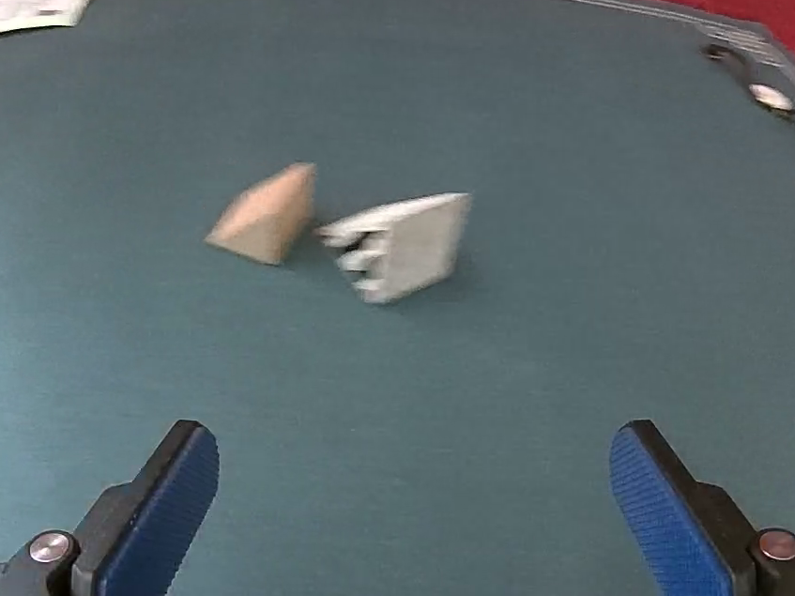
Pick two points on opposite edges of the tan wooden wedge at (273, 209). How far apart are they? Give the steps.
Real size ≈ 4.3 cm
Endpoints: (238, 254), (311, 163)
Size in pixels = √((311 − 238)² + (254 − 163)²) = 117 px
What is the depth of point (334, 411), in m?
0.17
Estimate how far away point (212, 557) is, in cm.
13.6
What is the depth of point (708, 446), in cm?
17.5
